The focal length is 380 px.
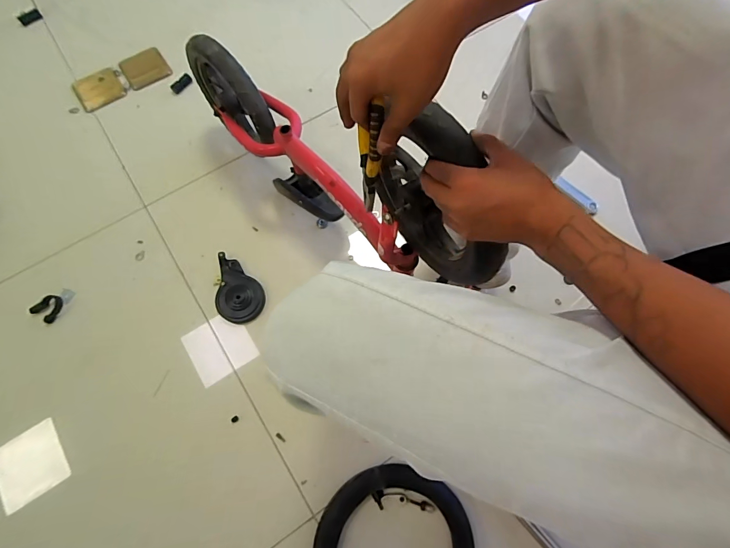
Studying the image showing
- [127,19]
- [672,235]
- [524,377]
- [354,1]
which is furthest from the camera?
[354,1]

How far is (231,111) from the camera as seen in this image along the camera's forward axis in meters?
0.834

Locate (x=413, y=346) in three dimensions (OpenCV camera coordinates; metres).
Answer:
(0.032, 0.047, 0.247)

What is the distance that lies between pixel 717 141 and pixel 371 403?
368 millimetres

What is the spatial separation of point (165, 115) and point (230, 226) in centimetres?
37.5

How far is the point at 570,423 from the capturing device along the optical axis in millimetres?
237

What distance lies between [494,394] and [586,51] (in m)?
0.345

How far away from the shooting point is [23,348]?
80.7cm

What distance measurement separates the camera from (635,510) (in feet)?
0.728

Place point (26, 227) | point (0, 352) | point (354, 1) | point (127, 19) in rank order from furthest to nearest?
point (354, 1) → point (127, 19) → point (26, 227) → point (0, 352)

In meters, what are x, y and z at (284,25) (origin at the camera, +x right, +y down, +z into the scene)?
(-0.244, -0.747, 1.134)

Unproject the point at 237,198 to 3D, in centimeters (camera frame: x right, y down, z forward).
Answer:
(-31.7, -18.8, 93.4)

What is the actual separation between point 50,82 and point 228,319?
89.9 cm

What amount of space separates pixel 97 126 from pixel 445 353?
3.760 ft

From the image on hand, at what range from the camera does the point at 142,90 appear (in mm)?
1031

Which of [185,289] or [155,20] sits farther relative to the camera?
[155,20]

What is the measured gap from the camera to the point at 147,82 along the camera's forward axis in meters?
1.042

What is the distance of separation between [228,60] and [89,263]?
1.853ft

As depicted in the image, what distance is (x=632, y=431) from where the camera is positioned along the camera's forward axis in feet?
0.771

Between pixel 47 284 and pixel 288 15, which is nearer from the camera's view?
pixel 47 284

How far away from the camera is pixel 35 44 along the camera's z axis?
1077 millimetres

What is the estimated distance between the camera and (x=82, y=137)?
98.4 cm

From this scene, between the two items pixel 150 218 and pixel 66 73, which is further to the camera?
pixel 66 73
